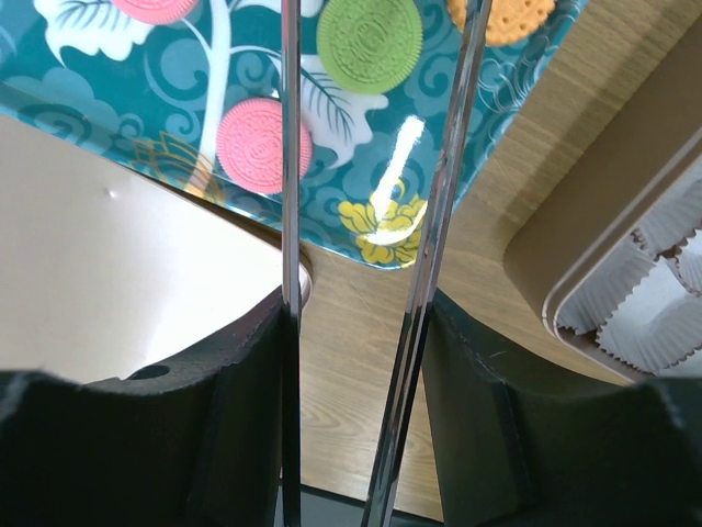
**Question:** gripper right or left of the orange cookie at (516, 19)?
(A) right (B) left
**Answer:** B

**Question:** From the camera's perspective, does the tray at (137, 92) sit right or left of the hand?
(A) right (B) left
**Answer:** B

**Question:** would the gripper's fingertips end up beyond the orange cookie at (516, 19) after going 200 mm forward?
(A) Yes (B) No
**Answer:** A

